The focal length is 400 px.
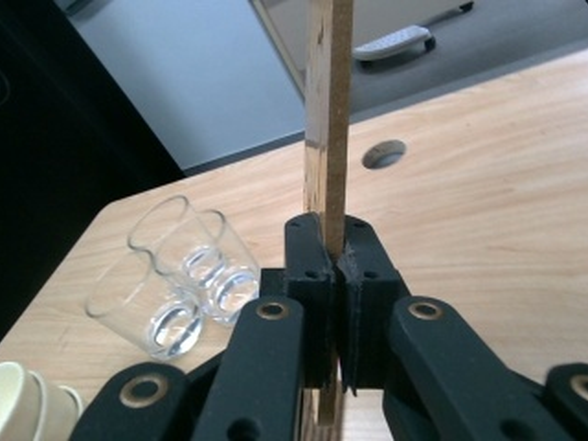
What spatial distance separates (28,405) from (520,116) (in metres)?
0.46

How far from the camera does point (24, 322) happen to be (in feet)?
1.87

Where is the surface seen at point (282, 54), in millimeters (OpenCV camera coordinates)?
(-46, -640, 1532)

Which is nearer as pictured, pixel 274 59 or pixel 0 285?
pixel 0 285

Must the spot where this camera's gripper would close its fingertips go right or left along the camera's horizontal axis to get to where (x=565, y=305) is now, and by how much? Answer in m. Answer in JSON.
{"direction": "right", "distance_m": 0.156}

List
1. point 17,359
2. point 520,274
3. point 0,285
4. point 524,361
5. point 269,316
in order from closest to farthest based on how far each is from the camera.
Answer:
point 269,316, point 524,361, point 520,274, point 17,359, point 0,285

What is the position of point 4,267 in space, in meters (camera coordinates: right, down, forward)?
(-0.992, 0.161, 1.345)

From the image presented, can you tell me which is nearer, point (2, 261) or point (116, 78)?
point (2, 261)

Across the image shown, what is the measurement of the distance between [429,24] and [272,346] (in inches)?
90.73

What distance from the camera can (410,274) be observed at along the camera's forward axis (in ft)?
1.02

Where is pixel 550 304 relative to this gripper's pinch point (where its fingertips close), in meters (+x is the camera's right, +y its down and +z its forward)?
(0.150, 0.045, 0.133)

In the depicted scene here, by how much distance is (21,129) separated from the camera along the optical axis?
1449 millimetres

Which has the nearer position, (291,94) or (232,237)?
(232,237)

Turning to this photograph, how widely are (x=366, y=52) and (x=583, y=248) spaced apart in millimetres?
1870

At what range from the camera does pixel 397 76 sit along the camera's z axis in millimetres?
1816

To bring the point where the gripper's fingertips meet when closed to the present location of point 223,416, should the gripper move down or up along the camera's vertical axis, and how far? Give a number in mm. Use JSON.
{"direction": "down", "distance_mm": 18}

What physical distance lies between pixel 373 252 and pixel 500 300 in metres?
0.21

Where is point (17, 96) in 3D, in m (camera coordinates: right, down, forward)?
(-1.027, -0.461, 1.457)

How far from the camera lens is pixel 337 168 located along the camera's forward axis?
85 mm

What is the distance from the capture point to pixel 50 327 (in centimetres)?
52.1

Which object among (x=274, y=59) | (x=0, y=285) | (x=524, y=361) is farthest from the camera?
(x=274, y=59)

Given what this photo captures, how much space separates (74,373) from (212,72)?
4.756 ft

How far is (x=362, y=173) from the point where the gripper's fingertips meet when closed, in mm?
332

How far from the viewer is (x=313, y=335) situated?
82 millimetres

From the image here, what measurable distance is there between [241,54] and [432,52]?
0.88 meters

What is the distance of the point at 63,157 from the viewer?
1574 millimetres

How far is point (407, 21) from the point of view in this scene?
54.45 inches
